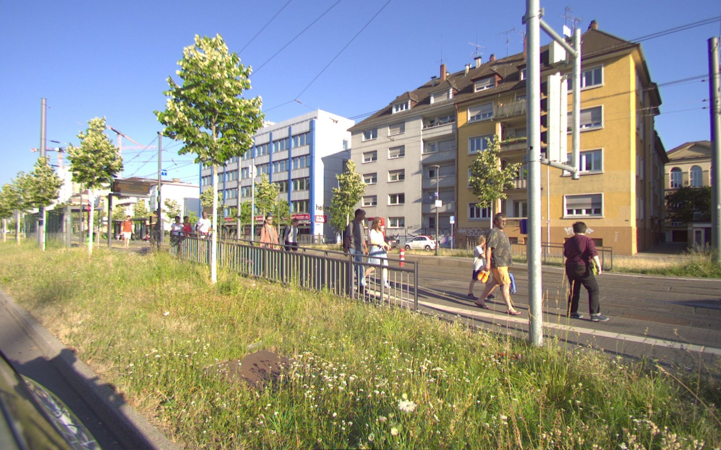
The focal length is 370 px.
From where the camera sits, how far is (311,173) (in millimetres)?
54739

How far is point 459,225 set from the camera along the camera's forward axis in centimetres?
3911

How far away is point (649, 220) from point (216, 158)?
3919 cm

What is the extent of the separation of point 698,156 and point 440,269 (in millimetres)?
91441

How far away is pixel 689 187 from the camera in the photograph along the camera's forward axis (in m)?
69.0

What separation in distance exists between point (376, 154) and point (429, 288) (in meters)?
38.3

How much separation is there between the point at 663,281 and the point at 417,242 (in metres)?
25.6

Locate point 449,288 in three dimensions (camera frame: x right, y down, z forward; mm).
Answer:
(2447, 1628, 9713)

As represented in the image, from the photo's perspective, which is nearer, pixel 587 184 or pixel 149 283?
pixel 149 283

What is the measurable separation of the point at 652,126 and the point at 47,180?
50.5 m

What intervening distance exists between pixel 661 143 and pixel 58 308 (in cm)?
5662

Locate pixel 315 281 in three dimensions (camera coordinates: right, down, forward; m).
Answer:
(-0.79, 1.13, 7.59)

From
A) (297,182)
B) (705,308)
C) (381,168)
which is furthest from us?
(297,182)

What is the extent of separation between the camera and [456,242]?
3916cm

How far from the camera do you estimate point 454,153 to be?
39746mm

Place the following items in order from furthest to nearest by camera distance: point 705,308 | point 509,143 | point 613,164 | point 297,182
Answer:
1. point 297,182
2. point 509,143
3. point 613,164
4. point 705,308

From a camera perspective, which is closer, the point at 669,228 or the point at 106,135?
the point at 106,135

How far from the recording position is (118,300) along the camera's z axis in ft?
23.8

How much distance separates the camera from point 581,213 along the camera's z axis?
2964cm

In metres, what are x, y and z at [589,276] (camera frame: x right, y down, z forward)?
(3.72, 0.81, 5.95)

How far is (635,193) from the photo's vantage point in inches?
1150

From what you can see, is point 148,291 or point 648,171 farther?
point 648,171

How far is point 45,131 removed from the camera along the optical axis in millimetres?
24345
